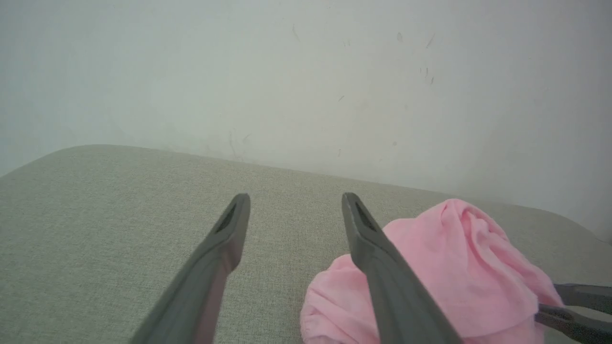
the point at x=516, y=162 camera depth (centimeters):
59.5
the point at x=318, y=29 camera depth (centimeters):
46.0
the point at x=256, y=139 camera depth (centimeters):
58.1
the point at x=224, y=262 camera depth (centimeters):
7.7
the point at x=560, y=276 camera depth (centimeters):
31.2
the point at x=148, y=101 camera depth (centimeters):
53.9
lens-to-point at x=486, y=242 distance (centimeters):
16.4
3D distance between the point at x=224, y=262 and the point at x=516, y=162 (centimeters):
77.8
